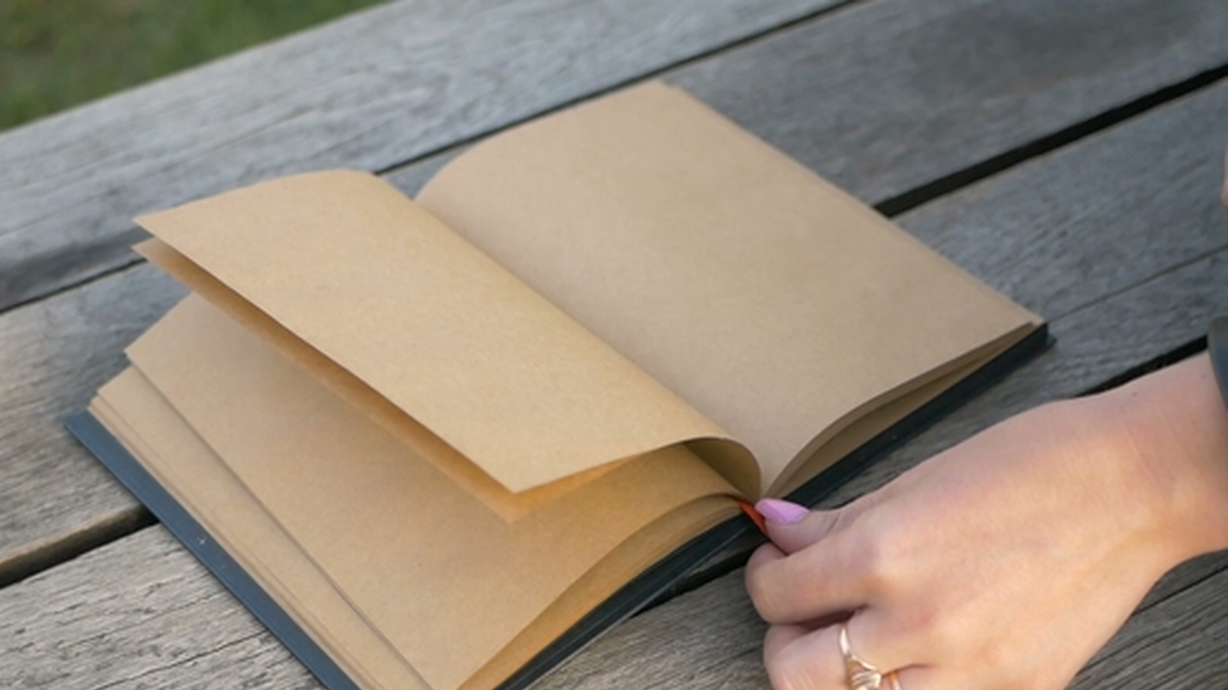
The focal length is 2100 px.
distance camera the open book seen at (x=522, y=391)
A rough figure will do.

Somewhere near 53 centimeters.

